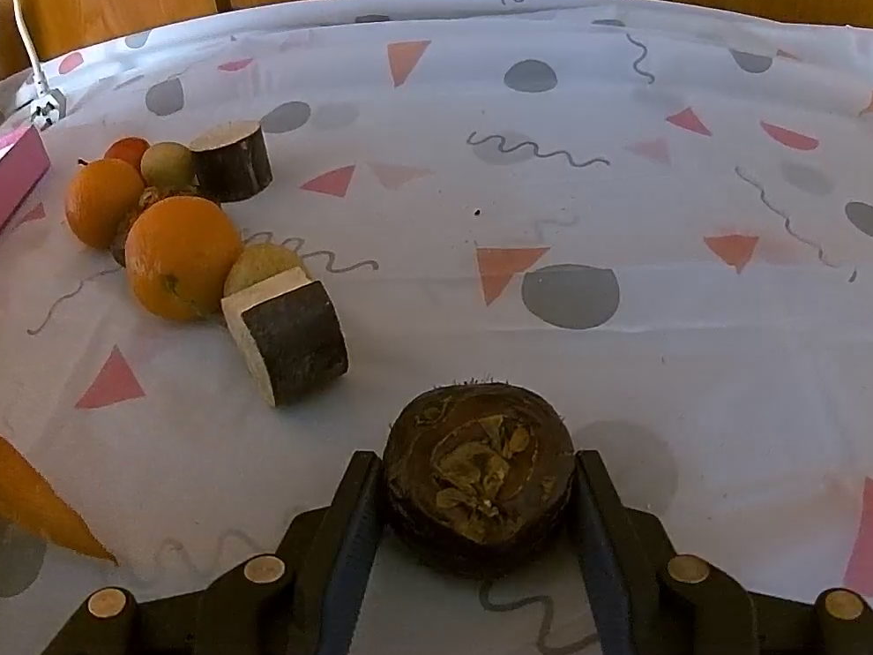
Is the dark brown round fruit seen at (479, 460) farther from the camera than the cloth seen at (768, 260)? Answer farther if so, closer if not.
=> Closer.
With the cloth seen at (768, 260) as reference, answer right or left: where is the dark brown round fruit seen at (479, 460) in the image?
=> Left.
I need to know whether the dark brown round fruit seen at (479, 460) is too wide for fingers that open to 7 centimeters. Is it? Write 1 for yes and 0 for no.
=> 0
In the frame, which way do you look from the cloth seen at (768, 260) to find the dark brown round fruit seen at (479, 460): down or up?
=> Down.
